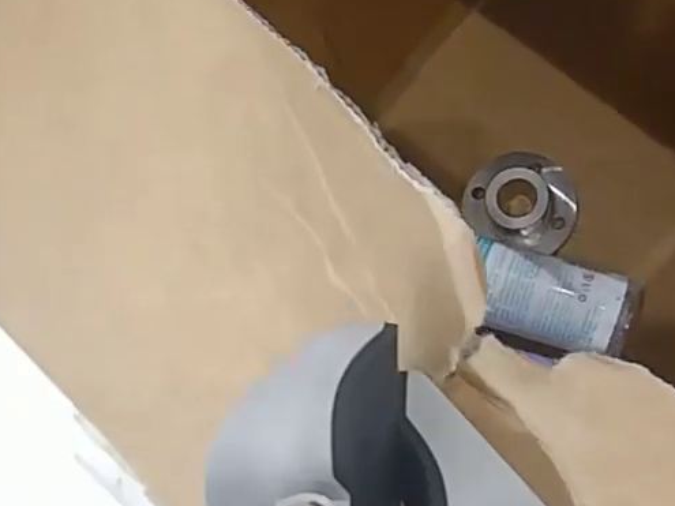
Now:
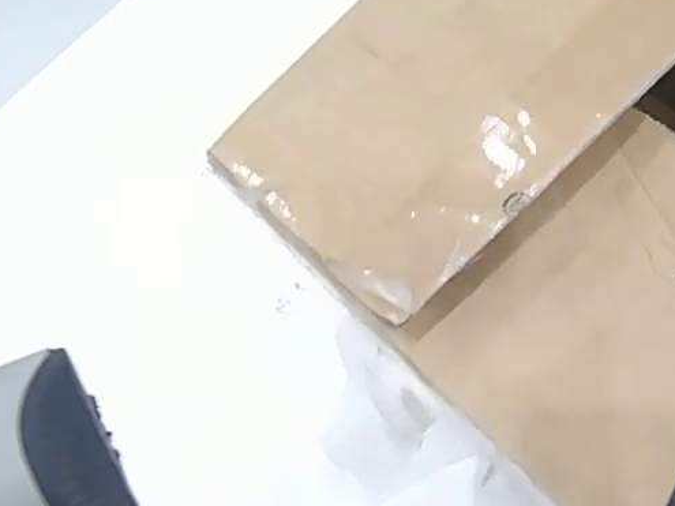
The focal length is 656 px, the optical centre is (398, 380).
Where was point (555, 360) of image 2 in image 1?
out of view
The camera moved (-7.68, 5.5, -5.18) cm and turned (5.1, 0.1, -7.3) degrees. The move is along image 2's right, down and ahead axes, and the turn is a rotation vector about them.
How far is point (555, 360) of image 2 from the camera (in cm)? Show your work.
Match in image 1: out of view, so can't triangulate
Estimated depth: about 21.3 cm
